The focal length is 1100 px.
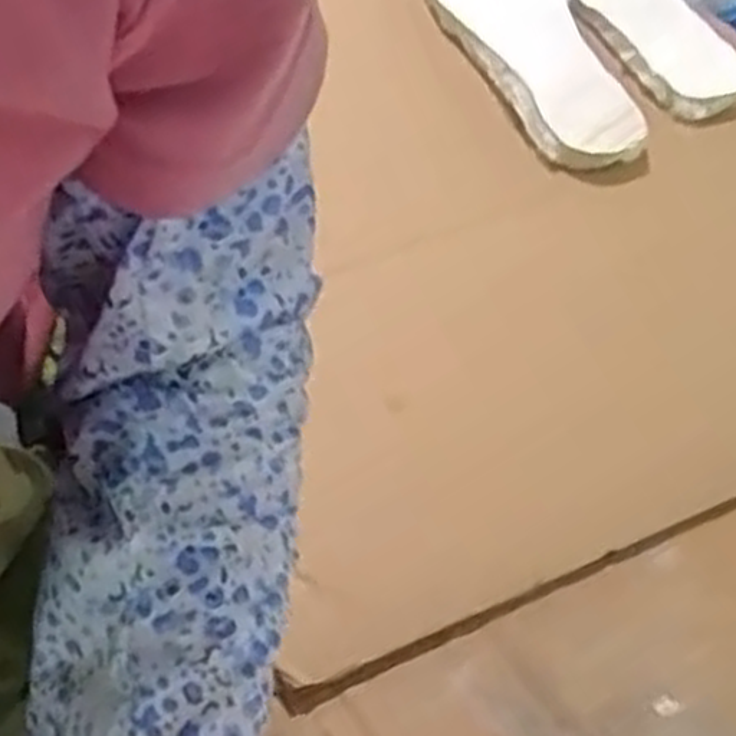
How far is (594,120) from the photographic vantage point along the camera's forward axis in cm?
74.1

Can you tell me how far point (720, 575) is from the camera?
51.4 centimetres

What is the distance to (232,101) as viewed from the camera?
0.854 ft

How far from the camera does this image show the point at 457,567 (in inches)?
39.87

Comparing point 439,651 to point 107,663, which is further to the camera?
point 439,651

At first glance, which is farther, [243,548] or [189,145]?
[243,548]

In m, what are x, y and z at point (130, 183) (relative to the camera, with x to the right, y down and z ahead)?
(-0.060, -0.047, 0.277)

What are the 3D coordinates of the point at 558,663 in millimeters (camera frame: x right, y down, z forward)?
(85, 132, 493)

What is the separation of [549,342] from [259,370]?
0.611 metres

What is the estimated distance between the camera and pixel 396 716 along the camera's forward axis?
1.563 feet

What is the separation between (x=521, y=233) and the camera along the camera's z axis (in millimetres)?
927

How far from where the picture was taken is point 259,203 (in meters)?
0.311

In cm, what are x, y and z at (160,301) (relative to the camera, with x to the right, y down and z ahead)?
(-5.9, -1.9, 31.0)

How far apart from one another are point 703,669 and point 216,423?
27.3cm

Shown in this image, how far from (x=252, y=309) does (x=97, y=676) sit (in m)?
0.122

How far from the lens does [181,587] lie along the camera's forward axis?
1.078 ft

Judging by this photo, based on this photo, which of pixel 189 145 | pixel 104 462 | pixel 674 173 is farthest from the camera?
pixel 674 173

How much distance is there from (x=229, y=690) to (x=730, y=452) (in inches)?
23.84

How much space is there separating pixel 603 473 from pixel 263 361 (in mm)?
629

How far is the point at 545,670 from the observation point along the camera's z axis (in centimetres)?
49.3

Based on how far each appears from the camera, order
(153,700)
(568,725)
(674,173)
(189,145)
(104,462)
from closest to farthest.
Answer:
(189,145) → (153,700) → (104,462) → (568,725) → (674,173)

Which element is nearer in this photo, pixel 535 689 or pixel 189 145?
pixel 189 145

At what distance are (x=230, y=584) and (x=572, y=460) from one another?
25.51 inches
